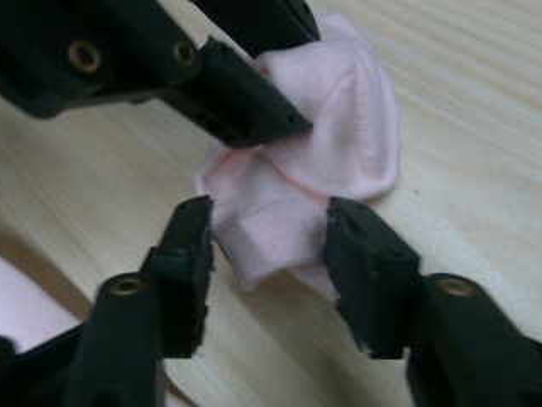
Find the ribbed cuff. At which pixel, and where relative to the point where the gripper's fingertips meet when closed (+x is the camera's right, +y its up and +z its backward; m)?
(265, 243), offset (0.000, -0.003, 0.029)

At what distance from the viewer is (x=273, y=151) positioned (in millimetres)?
101

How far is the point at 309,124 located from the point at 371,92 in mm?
19

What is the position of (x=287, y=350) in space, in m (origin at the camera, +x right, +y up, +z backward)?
(0.005, -0.045, -0.113)

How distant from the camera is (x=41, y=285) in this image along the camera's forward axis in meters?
0.13

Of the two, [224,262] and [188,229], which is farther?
[224,262]

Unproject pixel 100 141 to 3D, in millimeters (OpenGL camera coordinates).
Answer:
(-69, 25, -144)

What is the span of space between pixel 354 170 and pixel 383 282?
0.143 ft

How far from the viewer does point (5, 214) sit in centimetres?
13.7

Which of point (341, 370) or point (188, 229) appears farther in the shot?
point (341, 370)

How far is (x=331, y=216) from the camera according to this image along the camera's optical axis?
0.09m

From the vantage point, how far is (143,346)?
52mm

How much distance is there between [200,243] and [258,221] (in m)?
0.02

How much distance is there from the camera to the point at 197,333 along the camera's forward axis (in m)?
0.07

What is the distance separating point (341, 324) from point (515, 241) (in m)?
0.06

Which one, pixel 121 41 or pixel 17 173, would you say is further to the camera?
pixel 17 173

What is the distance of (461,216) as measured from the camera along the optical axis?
0.402ft

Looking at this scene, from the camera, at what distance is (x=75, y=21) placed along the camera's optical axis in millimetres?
60
